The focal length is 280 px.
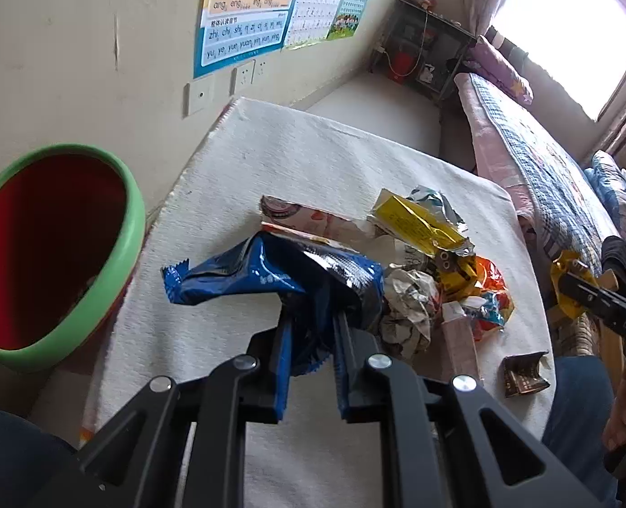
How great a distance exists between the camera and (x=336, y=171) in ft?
1.097

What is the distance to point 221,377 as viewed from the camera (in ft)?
0.223

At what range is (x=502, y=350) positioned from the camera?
0.851 ft

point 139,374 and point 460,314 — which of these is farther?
point 460,314

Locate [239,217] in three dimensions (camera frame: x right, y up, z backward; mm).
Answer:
(-69, 34, -256)

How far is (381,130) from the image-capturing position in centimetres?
136.3

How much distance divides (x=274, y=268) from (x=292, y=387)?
12.8cm

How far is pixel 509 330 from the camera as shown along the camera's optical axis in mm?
279

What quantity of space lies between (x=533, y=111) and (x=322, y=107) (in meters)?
1.927

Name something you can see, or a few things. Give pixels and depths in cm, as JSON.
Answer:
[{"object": "white-covered table", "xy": [315, 159], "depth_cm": 33.5}, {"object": "brown wrapper", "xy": [526, 372], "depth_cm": 23.1}, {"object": "blue snack wrapper", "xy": [270, 277], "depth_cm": 10.0}]

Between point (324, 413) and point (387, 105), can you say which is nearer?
point (324, 413)

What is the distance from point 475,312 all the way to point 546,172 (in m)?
0.748

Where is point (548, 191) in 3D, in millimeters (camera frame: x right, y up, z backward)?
(554, 139, -466)

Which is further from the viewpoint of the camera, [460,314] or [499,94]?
[499,94]

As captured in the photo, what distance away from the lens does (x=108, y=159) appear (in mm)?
215

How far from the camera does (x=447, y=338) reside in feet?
0.614

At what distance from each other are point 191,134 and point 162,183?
0.143 meters

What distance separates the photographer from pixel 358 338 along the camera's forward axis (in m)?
0.089
